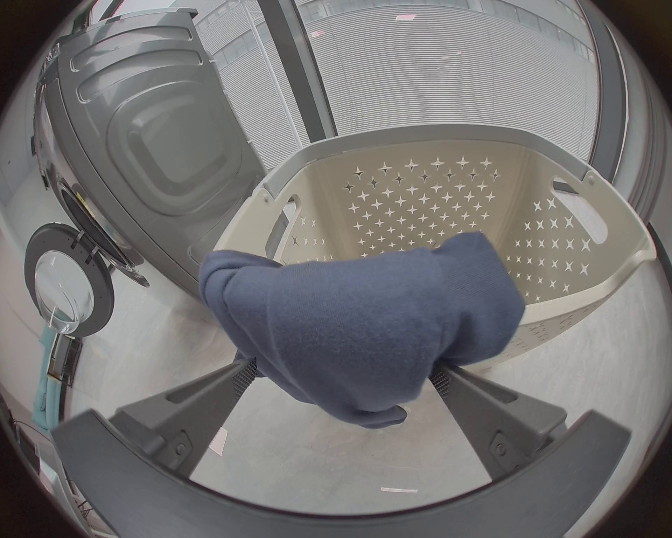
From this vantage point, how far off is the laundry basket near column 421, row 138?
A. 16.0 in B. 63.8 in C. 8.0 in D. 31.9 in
C

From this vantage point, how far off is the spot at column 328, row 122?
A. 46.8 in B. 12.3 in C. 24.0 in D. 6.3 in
C

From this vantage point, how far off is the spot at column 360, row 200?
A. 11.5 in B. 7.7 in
A

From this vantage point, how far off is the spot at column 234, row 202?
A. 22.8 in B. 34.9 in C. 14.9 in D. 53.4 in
C

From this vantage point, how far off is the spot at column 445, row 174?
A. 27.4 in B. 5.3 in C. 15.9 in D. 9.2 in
D

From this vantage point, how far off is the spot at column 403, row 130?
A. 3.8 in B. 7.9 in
B

